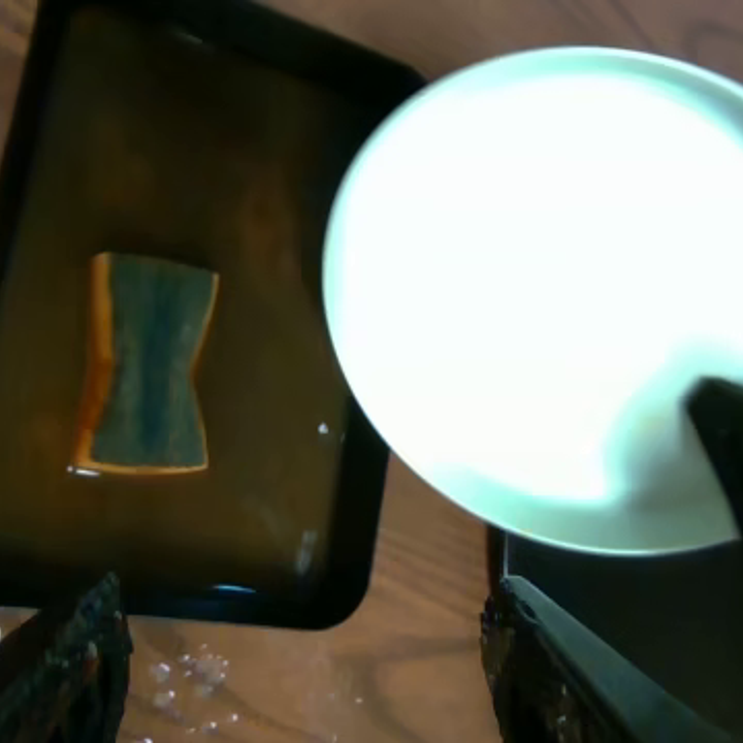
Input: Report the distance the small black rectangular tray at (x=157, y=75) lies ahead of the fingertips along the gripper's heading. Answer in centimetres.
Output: 27 centimetres in the pointing direction.
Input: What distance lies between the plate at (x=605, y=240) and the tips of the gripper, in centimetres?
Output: My estimate: 18 centimetres.
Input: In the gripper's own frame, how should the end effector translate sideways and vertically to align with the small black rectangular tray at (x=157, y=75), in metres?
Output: You'd move 0.07 metres to the left and 0.06 metres up.
